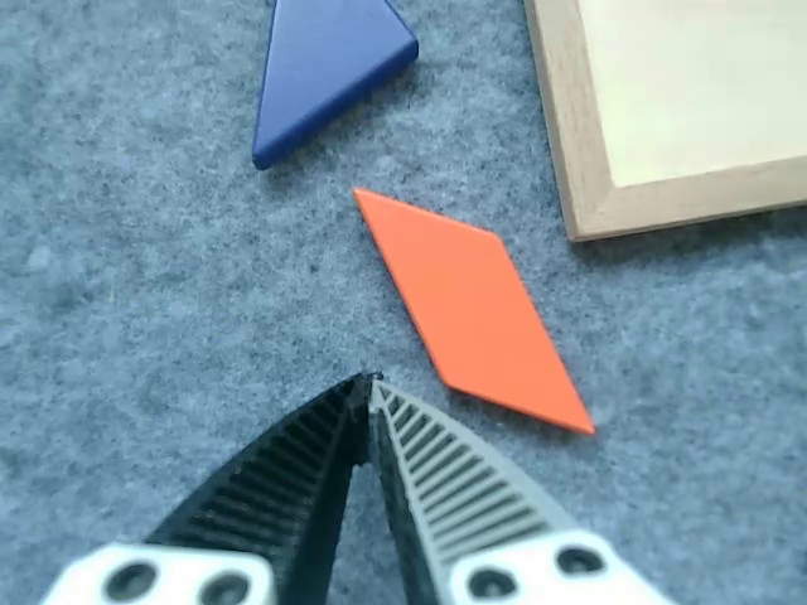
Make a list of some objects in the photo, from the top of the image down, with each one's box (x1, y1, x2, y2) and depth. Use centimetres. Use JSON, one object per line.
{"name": "blue geometric block", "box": [252, 0, 419, 169], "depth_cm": 12.7}
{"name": "wooden frame tray", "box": [525, 0, 807, 239], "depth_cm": 12.9}
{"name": "orange parallelogram tile", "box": [354, 189, 594, 434], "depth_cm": 12.3}

